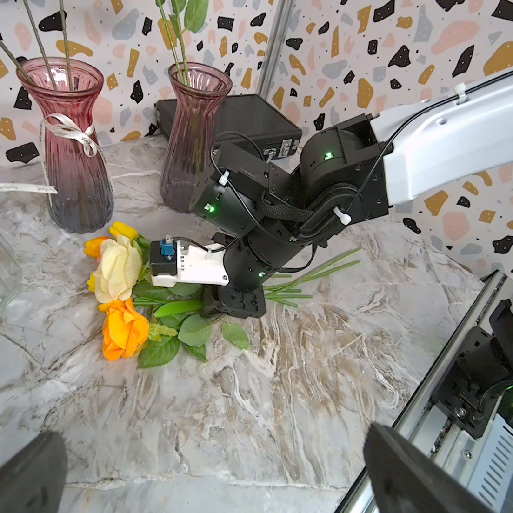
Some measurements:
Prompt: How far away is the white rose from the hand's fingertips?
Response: 0.33 m

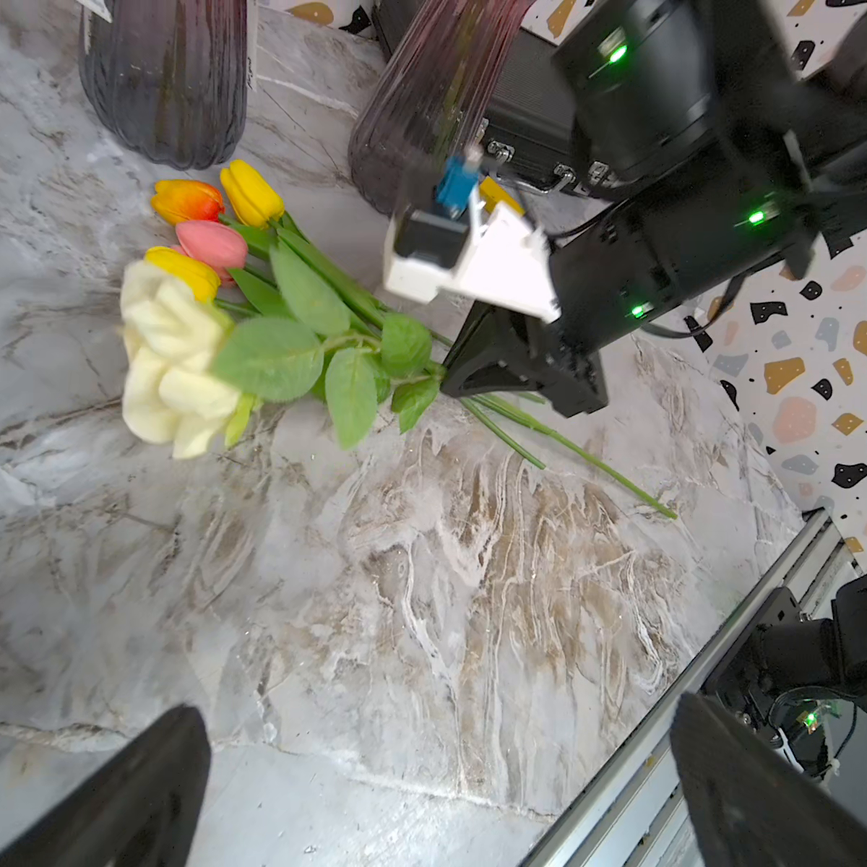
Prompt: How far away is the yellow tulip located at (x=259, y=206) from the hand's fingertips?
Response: 0.33 m

